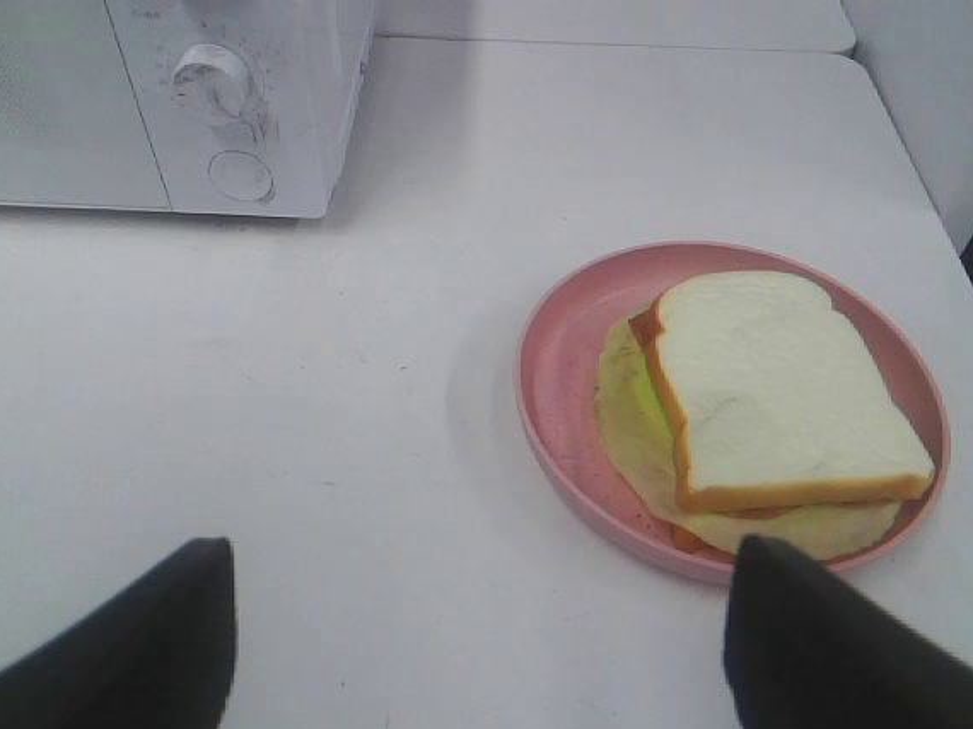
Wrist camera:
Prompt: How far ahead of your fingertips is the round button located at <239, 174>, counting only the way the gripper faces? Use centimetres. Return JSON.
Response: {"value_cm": 40.1}

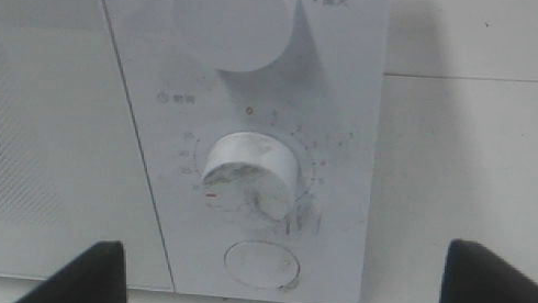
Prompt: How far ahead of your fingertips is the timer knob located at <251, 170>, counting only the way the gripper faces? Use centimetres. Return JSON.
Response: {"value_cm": 7.9}

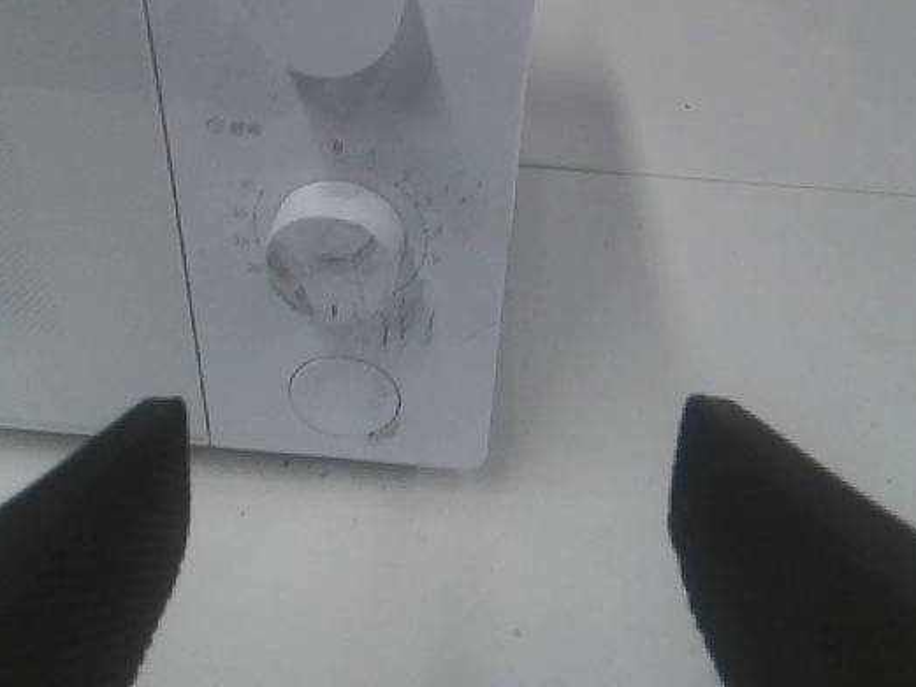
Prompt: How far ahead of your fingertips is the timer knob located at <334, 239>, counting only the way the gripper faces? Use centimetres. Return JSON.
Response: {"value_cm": 11.0}

